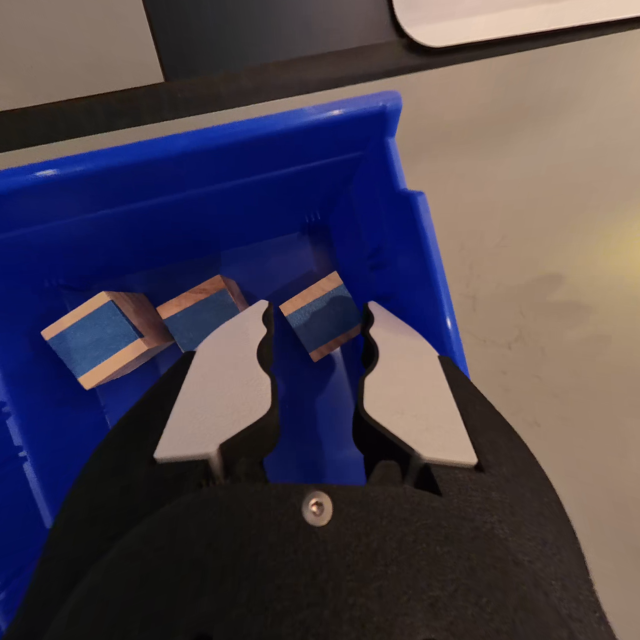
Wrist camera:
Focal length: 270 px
In this photo, of pixel (x=198, y=99) and pixel (x=318, y=306), the more distant one is pixel (x=198, y=99).
The straight-line distance between pixel (x=318, y=306) and pixel (x=29, y=113) is 9 in.
The camera depth at pixel (x=590, y=252) is 8 in.
The segment joining pixel (x=590, y=252) and pixel (x=158, y=169) has a length of 12 in.
Comparing how far pixel (x=158, y=169) and pixel (x=132, y=15) are from the camera, the nearer is pixel (x=158, y=169).
Seen from the camera, pixel (x=26, y=309) lies at a depth of 6 in.
